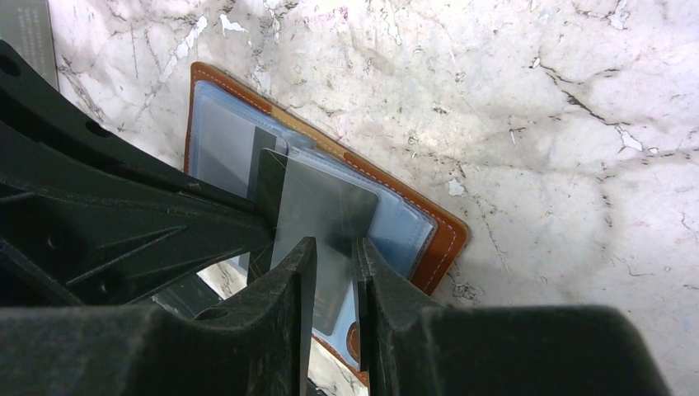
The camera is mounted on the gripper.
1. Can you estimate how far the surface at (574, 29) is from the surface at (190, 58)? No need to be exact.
around 18 centimeters
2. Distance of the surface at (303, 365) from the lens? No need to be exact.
around 10 centimeters
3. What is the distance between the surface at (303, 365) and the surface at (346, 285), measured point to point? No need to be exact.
around 6 centimeters
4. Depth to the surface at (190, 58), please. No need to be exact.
around 19 centimeters
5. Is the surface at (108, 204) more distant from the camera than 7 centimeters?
yes
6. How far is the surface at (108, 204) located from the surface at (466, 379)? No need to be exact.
around 14 centimeters
